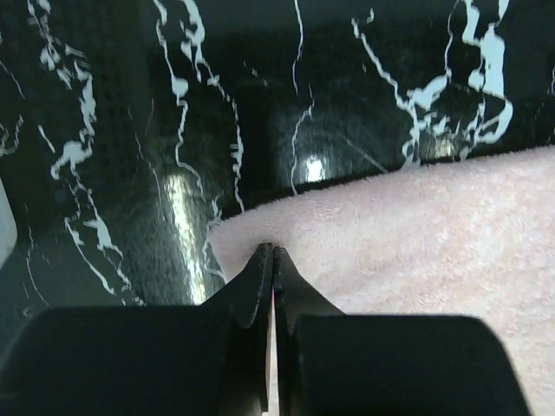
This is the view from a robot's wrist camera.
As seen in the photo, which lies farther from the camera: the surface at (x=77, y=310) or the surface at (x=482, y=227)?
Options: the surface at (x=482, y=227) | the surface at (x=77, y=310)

the surface at (x=482, y=227)

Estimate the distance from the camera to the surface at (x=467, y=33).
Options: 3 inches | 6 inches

6 inches

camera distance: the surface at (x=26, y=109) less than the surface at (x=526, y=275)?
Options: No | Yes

Yes

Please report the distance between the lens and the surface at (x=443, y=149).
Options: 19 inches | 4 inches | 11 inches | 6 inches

6 inches

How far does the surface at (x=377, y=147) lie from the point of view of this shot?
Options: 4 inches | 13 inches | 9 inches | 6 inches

6 inches

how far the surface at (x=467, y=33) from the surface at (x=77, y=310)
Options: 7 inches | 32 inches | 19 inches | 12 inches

7 inches

